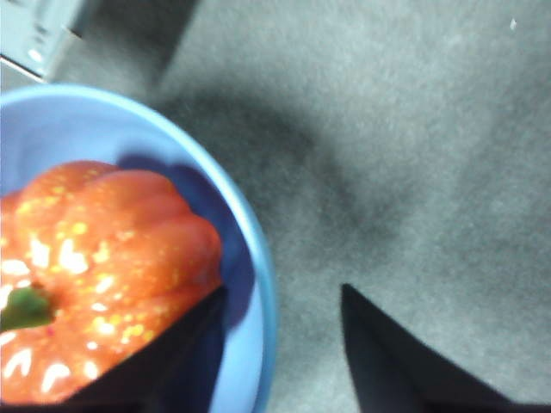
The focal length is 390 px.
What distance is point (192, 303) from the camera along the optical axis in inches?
4.25

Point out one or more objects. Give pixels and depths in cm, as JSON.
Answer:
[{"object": "blue bowl", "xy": [254, 242], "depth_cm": 9.7}, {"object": "orange pumpkin", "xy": [95, 259], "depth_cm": 10.0}]

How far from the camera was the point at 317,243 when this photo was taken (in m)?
0.15

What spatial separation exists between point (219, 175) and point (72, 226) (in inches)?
1.59

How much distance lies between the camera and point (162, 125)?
0.332ft

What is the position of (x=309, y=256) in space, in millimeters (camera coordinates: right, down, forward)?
(11, 20, 151)

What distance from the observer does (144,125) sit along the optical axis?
11.9 cm

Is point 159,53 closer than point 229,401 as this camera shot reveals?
No

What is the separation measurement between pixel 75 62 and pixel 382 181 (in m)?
0.14

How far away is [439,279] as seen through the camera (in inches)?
5.51

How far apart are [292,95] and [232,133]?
2.8 centimetres

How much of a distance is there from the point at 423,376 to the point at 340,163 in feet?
0.29

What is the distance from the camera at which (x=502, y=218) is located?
135 mm

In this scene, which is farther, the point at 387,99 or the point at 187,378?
the point at 387,99

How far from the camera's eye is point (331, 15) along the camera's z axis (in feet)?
0.48

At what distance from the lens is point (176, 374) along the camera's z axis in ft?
0.26

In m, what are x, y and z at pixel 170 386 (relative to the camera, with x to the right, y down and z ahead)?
(-0.022, 0.035, 0.076)

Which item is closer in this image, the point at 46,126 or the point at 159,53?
the point at 46,126
